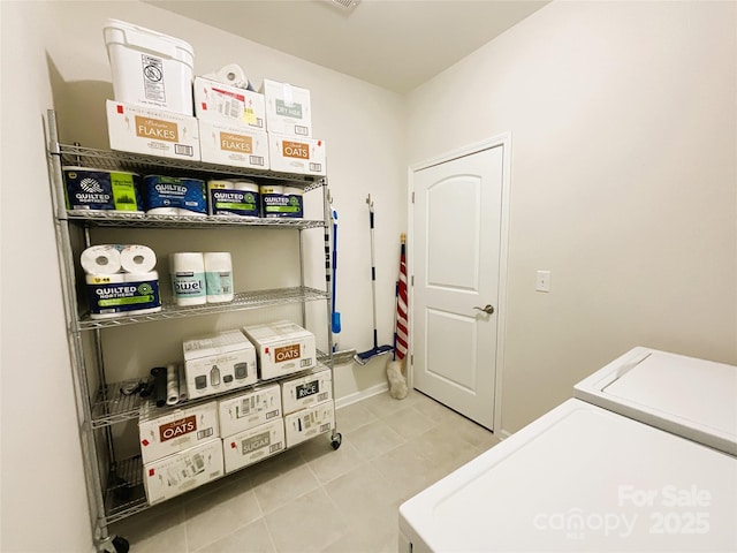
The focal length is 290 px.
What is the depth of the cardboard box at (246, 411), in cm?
152.4
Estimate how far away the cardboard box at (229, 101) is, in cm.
136.9
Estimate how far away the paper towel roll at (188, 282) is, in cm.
138.9
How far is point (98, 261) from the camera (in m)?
1.20
